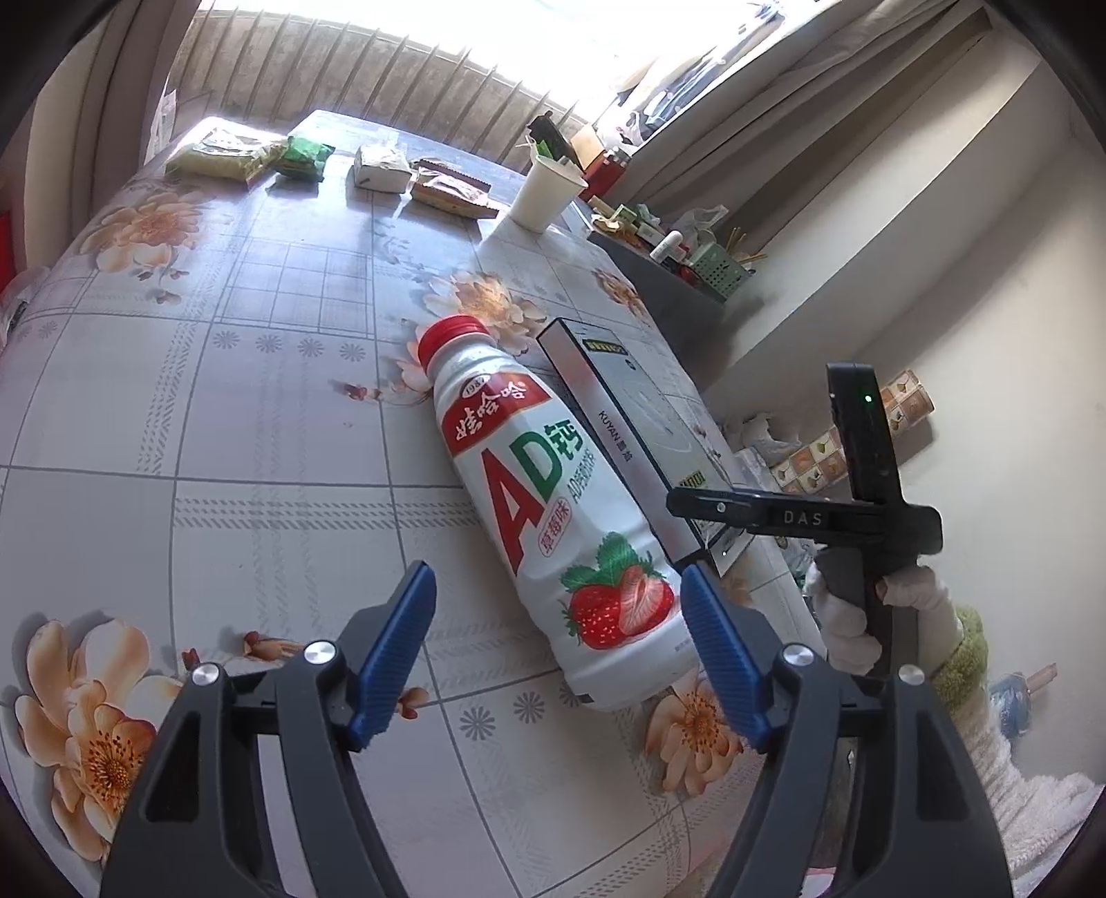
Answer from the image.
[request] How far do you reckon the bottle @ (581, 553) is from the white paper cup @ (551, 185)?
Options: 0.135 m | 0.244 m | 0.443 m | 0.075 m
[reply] 0.443 m
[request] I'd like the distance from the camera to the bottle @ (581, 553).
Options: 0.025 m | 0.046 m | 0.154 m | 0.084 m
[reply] 0.154 m
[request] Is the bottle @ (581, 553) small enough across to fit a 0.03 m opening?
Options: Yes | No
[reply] No
